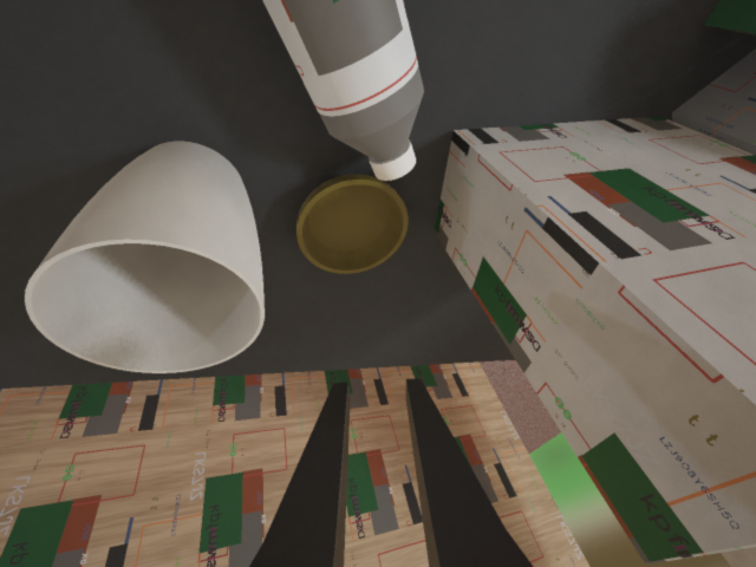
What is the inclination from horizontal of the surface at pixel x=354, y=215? 0 deg
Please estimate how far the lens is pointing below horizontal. 43 deg
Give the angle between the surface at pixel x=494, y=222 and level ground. 90 deg
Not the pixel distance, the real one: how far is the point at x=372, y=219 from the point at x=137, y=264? 0.175 m
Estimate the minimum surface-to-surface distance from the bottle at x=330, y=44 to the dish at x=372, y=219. 0.008 m
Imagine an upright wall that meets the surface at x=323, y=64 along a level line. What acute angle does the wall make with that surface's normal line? 36 deg
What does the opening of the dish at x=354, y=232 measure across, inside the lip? 0.085 m
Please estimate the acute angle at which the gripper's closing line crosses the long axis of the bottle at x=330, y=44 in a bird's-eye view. 70 deg
